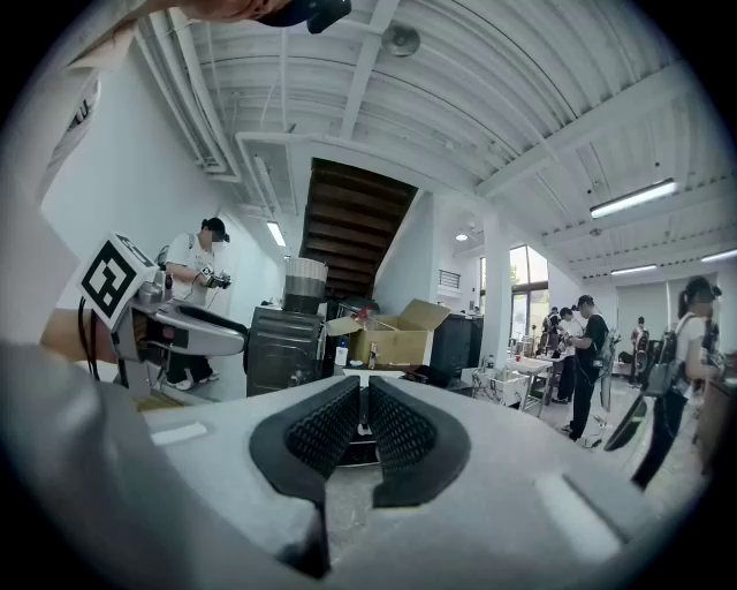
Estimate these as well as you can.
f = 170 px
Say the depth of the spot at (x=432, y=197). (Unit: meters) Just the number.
1.79
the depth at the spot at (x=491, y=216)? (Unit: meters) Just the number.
1.82
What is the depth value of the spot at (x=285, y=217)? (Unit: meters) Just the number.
2.84
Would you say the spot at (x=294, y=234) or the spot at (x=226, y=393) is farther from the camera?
spot at (x=294, y=234)
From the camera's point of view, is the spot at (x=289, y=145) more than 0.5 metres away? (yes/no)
Yes
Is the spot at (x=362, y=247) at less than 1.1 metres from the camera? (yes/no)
No
